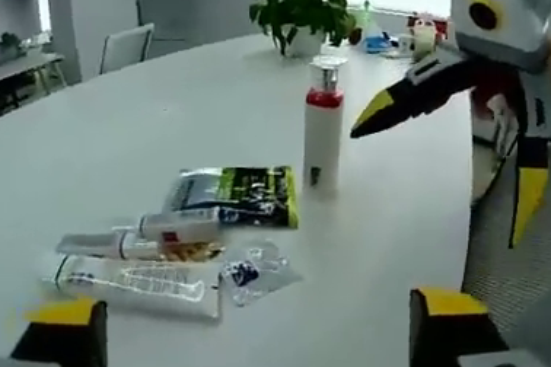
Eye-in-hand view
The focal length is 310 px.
Query: So how far is the bottle at pixel [325, 96] from the potted plant at pixel [305, 13]?
Result: 29.7 inches
Query: For a 0.9 inches opening, is the bottle at pixel [325, 96] narrow enough? Return a boolean.
Result: false
Query: Which is the far one, the potted plant at pixel [305, 13] or the bottle at pixel [325, 96]?
Result: the potted plant
